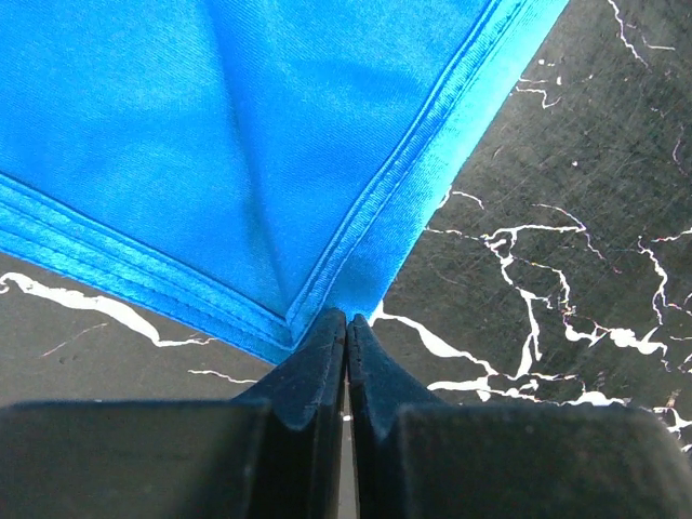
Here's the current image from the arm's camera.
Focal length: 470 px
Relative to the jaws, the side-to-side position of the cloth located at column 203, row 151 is 4.1cm left.
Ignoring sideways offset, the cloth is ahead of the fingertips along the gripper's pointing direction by 2.9cm.
